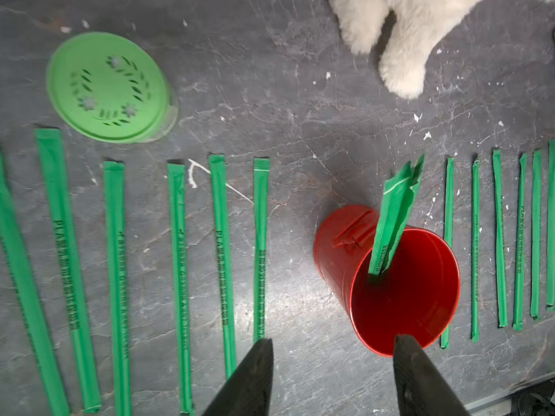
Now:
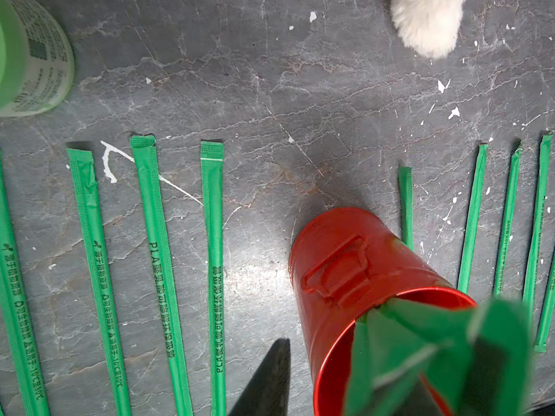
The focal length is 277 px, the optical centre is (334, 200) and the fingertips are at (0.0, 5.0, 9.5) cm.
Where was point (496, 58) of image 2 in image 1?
[453, 97]
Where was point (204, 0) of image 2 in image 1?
[260, 68]
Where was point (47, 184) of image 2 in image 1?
[150, 189]
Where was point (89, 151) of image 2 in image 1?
[182, 165]
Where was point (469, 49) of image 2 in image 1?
[433, 92]
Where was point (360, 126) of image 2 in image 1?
[361, 145]
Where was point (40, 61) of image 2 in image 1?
[170, 108]
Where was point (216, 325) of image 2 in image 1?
[259, 298]
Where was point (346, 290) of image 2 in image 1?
[364, 236]
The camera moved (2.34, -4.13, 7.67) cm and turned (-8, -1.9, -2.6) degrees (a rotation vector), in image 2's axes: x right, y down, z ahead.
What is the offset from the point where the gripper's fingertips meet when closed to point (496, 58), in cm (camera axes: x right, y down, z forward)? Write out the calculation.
Same point in image 1: (453, 97)
Lens distortion: small, but non-square pixels can throw off triangulation
Estimated depth ≈ 22.8 cm
Right of the camera ≈ 13.4 cm
Down from the camera ≈ -10.9 cm
From the fingertips = (right, down, depth) - fingertips = (13.4, -10.9, 22.8) - (0.0, 5.0, 9.5) = (13.4, -15.9, 13.3) cm
Between the fingers? no
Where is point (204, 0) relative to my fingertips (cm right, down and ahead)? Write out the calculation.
Same point in image 1: (260, 68)
Lens distortion: small
Without the rotation = (260, 68) rotated by (8, 1.9, 2.6) degrees = (271, 15)
Shift in x = 271 - 204 = 67 px
Pixels from centre = 271 - 334 = -63 px
Depth = (focal length × move right - pixels from centre × move ahead) / shift = (277 × 2.34 - (-63) × 7.67) / 67 = (648.18 - (-483.21)) / 67 = 1131.39 / 67 = 16.9 cm
Right of the camera ≈ -7.9 cm
Down from the camera ≈ -11.4 cm
From the fingertips = (right, down, depth) - fingertips = (-7.9, -11.4, 16.9) - (0.0, 5.0, 9.5) = (-7.9, -16.4, 7.4) cm
Between the fingers? no
